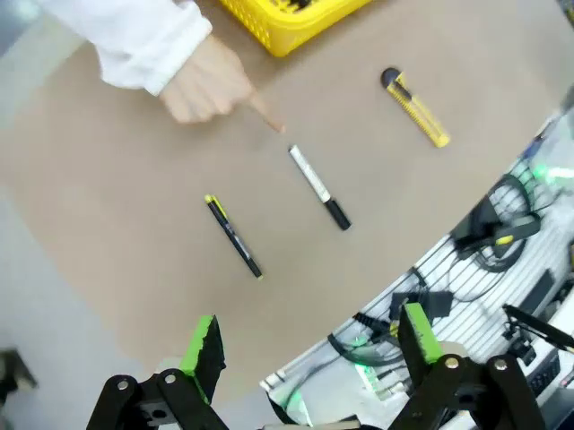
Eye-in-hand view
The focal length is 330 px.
The surface at (370, 389) vs the marker @ (320, 187): how much deeper into the scene is the first? Report lengths in m. Leave out the unit.
0.119
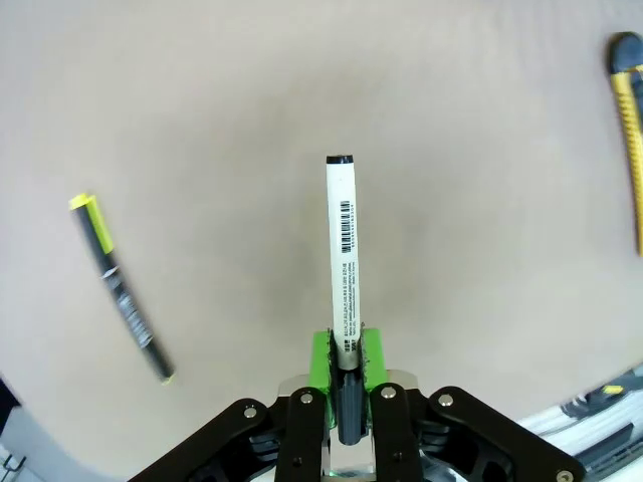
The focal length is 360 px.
The surface at (368, 261) vs the surface at (397, 393): how much deeper into the scene is the first? Report lengths in m. Leave out the unit.
0.084
